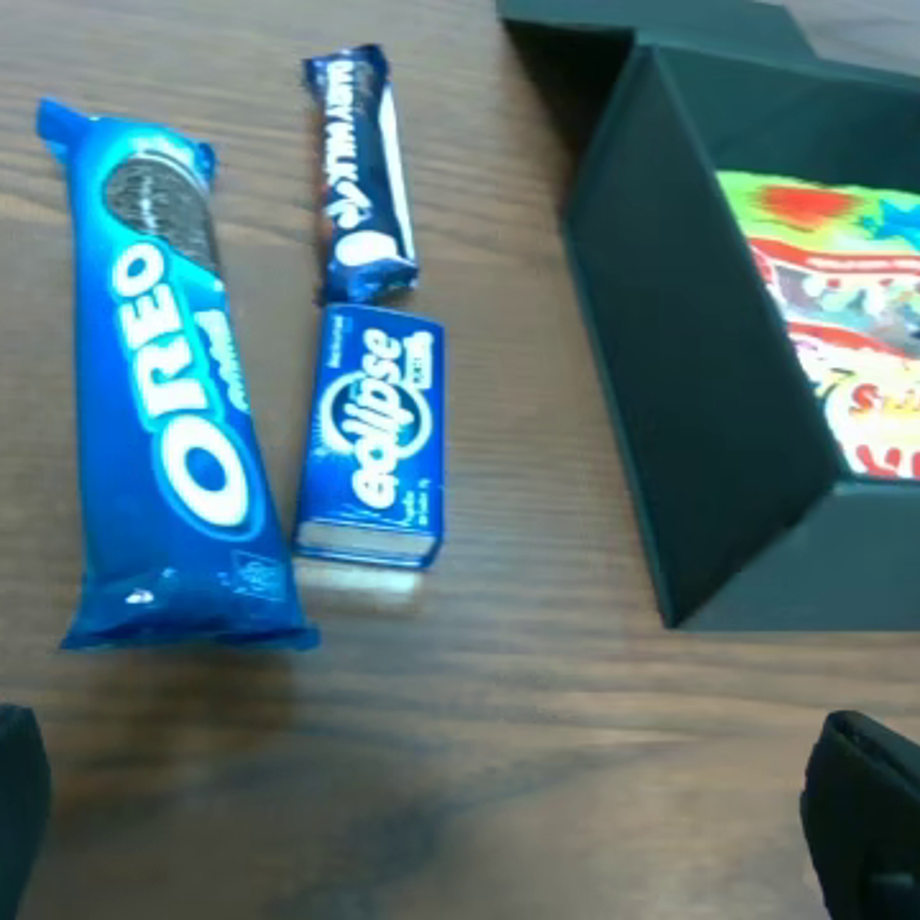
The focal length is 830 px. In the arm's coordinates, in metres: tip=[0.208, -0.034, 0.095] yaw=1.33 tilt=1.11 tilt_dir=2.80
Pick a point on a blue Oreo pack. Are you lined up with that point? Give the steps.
Blue Oreo pack: pixel (190, 576)
Spot straight below the gripper: (307, 905)
Error right in the picture ≈ -0.035 m
Error up in the picture ≈ 0.058 m
Picture right, in the arm's axes = (cos(yaw), sin(yaw)) = (cos(1.33), sin(1.33)) = (0.238, 0.971)
Picture up, in the arm's axes = (-sin(yaw), cos(yaw)) = (-0.971, 0.238)
Move = error right × picture right + error up × picture up = -0.035 × (0.238, 0.971) + 0.058 × (-0.971, 0.238) = (-0.065, -0.020) m
Target = tip + move = (0.208, -0.034) + (-0.065, -0.020) = (0.143, -0.054) m
Distance to move = √((-0.065)² + (-0.020)²) = 0.068 m
Lined up (within 0.02 m)? 0.068 ≥ 0.02, so no
